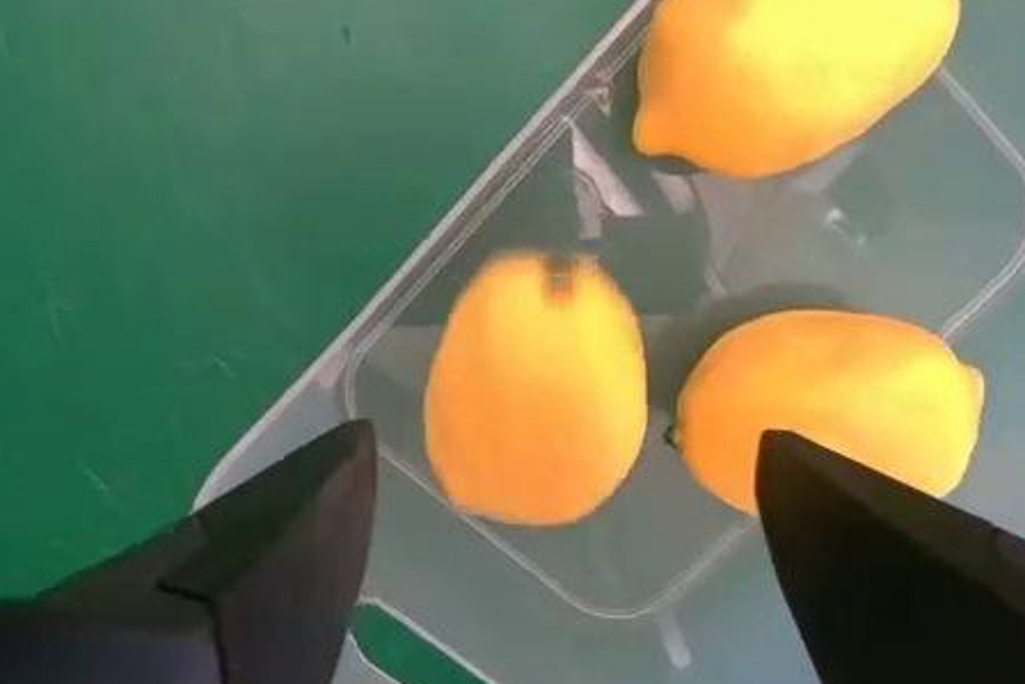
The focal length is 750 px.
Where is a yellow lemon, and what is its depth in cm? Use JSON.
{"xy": [801, 35], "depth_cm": 13.2}
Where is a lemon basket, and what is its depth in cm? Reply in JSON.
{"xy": [1019, 218], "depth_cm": 19.5}
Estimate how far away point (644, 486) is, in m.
0.21
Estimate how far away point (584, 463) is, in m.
0.14
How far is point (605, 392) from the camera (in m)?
0.14
